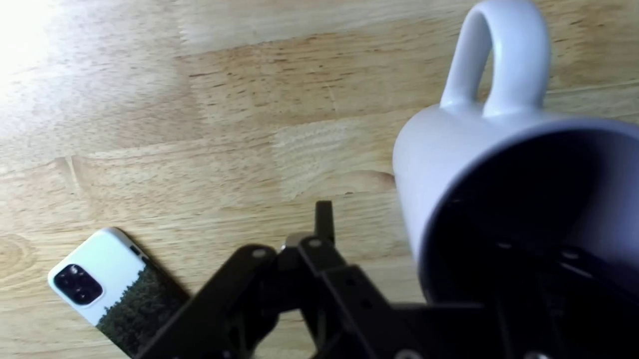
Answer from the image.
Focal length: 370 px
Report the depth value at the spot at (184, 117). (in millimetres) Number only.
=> 236
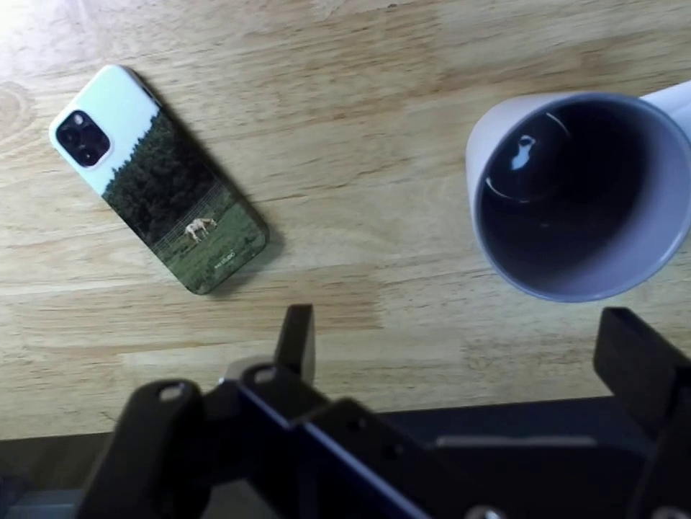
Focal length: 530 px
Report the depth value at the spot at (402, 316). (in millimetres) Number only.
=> 369
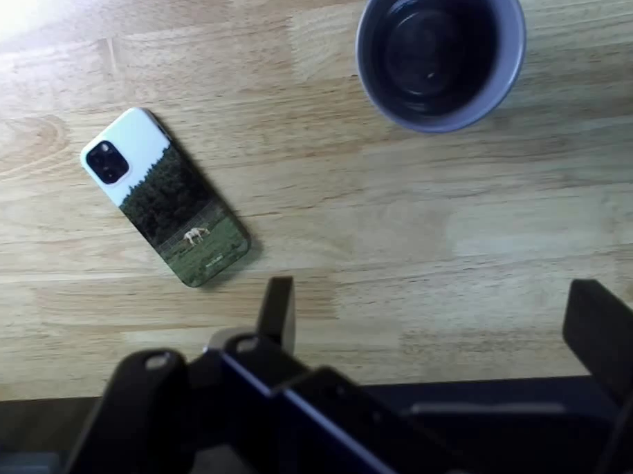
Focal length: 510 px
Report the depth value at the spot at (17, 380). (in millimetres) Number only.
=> 523
